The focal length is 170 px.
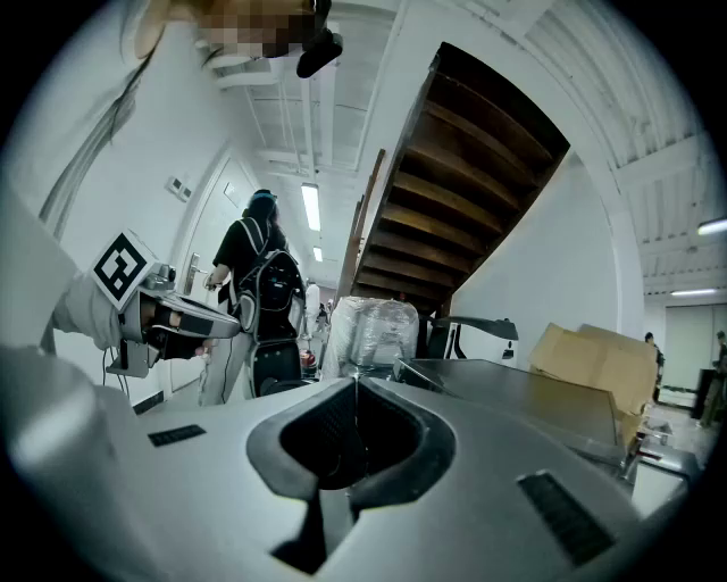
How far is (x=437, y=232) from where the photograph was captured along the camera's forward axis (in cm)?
141.3

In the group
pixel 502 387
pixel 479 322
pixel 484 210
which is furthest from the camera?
pixel 484 210

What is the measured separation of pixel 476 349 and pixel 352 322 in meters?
0.862

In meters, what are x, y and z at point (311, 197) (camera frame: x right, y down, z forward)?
(-0.610, -1.204, 1.945)

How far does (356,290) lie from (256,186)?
65.65 inches

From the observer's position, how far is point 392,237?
1561mm

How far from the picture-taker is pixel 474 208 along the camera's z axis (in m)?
1.244

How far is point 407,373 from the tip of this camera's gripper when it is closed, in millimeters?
411

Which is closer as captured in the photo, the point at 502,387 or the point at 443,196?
the point at 502,387

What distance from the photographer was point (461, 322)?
1171 mm

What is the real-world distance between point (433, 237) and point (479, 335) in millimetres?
975

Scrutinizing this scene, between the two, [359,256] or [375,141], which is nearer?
[375,141]

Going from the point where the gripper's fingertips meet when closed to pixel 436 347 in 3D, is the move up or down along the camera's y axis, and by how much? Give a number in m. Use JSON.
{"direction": "down", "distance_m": 0.400}

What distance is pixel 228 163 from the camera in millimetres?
1044

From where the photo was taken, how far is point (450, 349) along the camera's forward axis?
117.8 centimetres

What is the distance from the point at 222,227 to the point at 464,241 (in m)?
2.248

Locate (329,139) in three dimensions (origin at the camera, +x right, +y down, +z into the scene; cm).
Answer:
(-27.2, -137.6, 121.7)

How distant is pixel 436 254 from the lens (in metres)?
1.641

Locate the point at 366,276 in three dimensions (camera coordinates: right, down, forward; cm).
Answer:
(6.6, -18.8, 194.7)

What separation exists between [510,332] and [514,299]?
0.362 m

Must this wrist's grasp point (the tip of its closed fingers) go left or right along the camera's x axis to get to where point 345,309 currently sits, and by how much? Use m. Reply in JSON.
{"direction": "left", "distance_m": 0.090}

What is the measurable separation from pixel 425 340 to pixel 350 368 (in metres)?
0.859

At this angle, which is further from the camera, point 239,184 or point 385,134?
point 239,184

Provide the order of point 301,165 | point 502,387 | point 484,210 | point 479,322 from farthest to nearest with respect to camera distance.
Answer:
point 301,165 > point 484,210 > point 479,322 > point 502,387

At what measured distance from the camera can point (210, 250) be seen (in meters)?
1.161

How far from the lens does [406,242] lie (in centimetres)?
158.4

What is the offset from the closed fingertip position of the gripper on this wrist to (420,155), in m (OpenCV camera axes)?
(0.420, -0.999, 0.847)
